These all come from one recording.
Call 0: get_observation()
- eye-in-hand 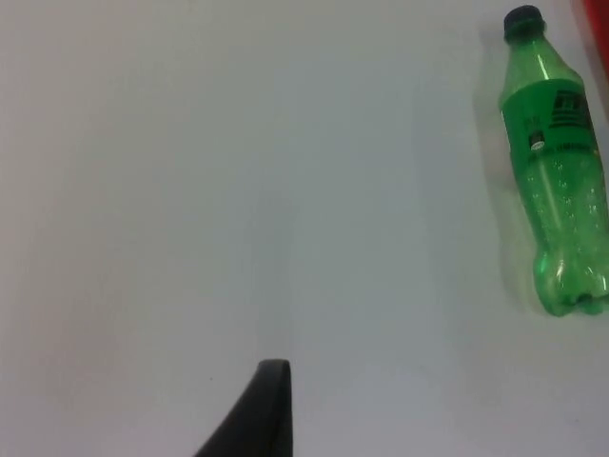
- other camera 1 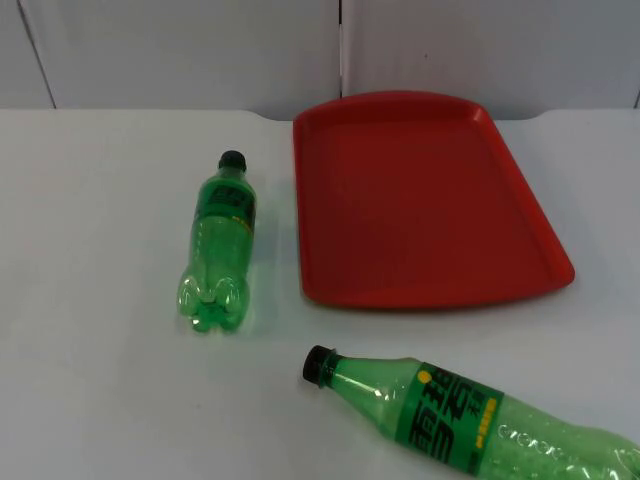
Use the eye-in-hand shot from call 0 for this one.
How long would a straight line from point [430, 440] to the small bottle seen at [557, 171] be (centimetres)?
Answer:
19.6 centimetres
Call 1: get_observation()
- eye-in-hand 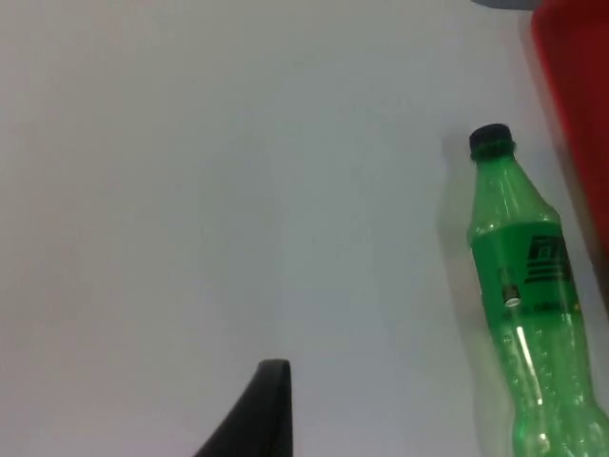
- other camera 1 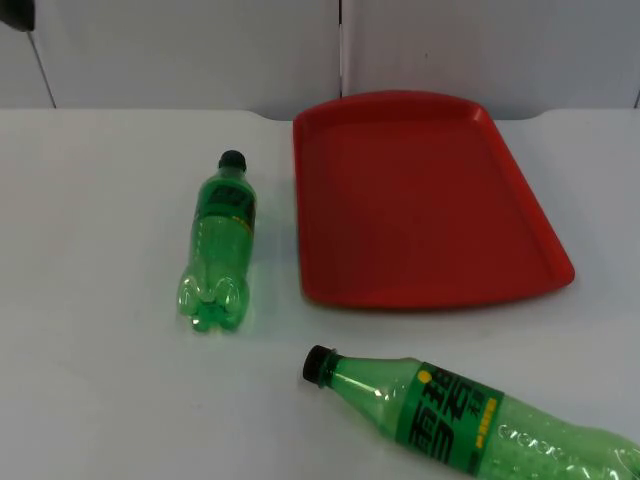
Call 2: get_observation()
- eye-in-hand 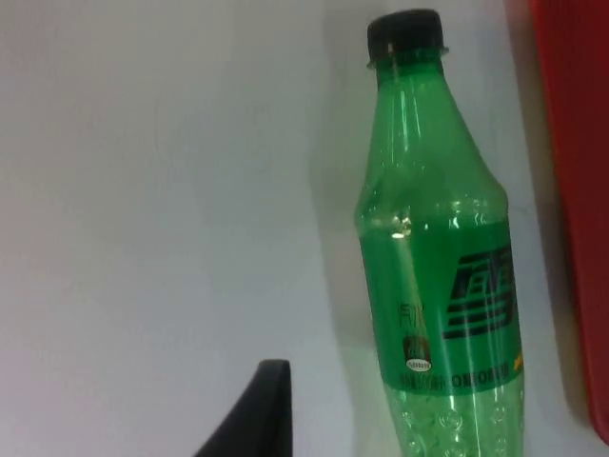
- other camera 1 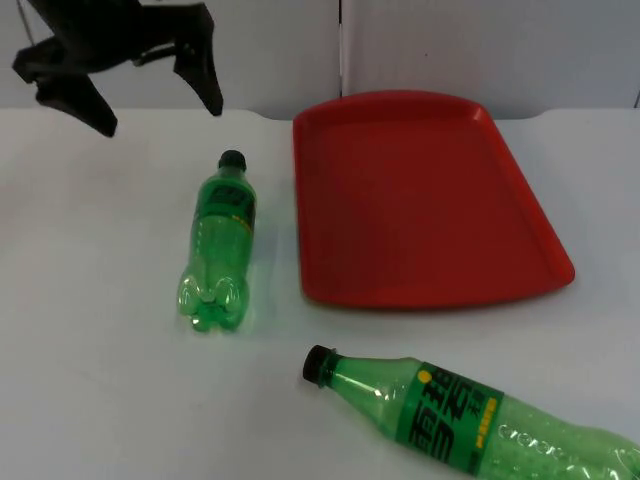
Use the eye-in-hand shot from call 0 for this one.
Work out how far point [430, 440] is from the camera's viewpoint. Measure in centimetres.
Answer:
37.4 centimetres
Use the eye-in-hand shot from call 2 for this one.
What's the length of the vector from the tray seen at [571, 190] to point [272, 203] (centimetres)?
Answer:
13.8 centimetres
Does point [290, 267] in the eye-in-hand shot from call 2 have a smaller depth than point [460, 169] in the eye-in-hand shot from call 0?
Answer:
Yes
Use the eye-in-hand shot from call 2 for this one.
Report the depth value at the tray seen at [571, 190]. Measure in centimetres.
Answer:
27.0 centimetres
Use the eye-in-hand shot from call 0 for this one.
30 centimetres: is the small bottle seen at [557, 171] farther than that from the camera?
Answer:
Yes
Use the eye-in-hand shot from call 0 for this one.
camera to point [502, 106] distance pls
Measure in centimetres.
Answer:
44.3 centimetres
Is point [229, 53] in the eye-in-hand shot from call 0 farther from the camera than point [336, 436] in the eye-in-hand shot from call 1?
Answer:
Yes
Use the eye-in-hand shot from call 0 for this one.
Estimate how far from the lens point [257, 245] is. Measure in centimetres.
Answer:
42.0 centimetres
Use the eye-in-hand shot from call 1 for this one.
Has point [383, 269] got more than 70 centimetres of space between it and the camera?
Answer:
No
